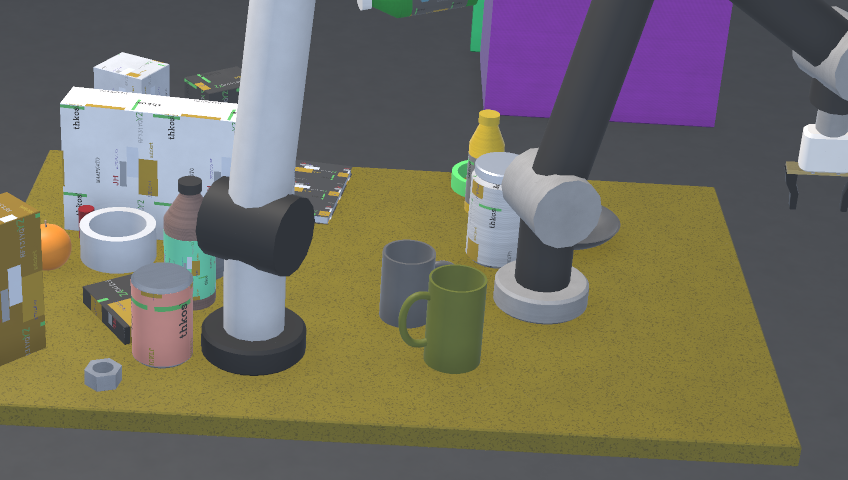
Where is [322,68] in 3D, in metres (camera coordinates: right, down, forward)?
(-0.289, -0.488, 4.944)

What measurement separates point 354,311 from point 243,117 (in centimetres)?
35.9

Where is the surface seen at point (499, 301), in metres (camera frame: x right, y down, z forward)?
(0.099, 0.080, 2.270)

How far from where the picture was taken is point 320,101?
4733 millimetres

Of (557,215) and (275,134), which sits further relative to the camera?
(557,215)

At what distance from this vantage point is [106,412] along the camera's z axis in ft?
6.612

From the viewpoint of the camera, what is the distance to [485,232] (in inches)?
92.55

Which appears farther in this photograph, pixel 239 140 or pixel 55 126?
pixel 55 126

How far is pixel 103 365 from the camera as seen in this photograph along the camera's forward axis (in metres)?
2.069

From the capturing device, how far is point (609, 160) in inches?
177.37

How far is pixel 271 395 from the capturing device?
2062mm

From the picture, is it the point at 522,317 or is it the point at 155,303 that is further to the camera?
the point at 522,317

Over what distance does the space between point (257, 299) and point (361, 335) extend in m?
0.178

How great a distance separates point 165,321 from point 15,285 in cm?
18.1

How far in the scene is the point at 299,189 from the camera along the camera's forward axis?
2529 mm

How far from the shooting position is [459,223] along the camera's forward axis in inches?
98.09

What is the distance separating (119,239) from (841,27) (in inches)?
38.16
